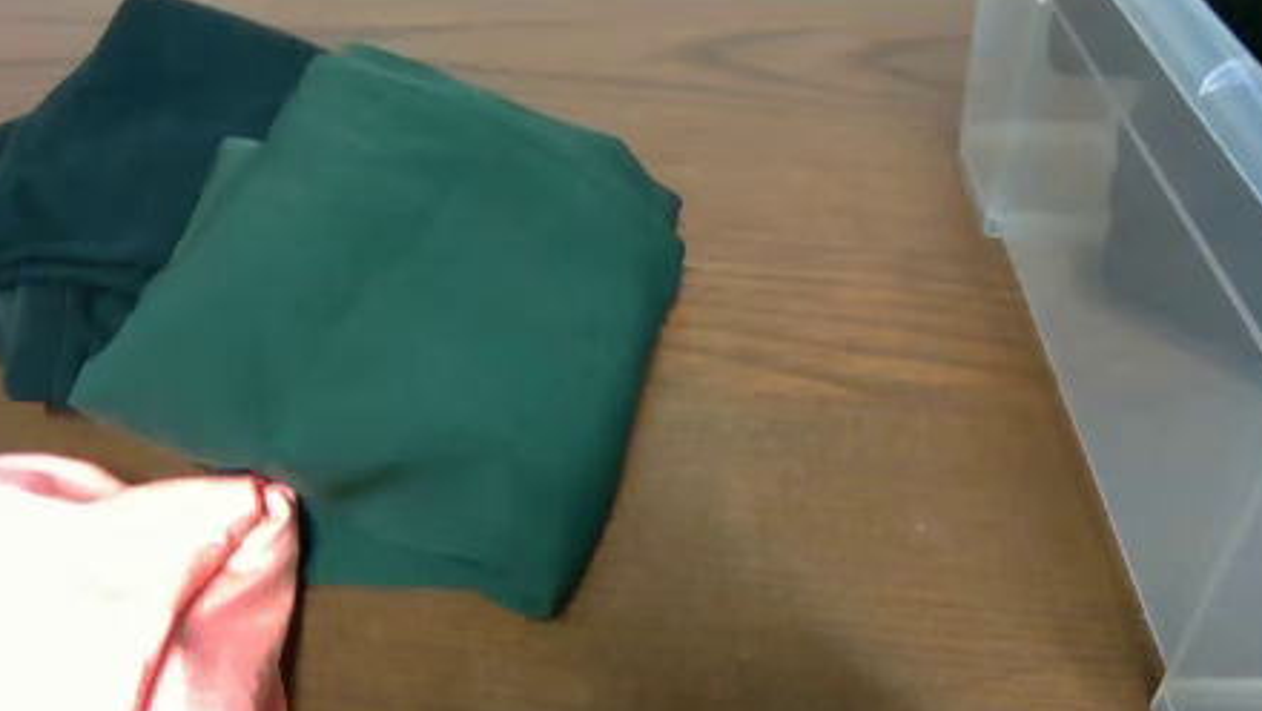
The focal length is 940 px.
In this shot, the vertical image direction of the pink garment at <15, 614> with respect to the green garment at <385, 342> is down.
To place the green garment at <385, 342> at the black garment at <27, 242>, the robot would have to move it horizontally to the left in the image.
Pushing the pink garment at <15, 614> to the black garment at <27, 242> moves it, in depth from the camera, farther
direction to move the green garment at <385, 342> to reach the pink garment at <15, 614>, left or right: left
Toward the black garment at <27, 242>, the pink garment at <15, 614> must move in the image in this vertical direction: up.
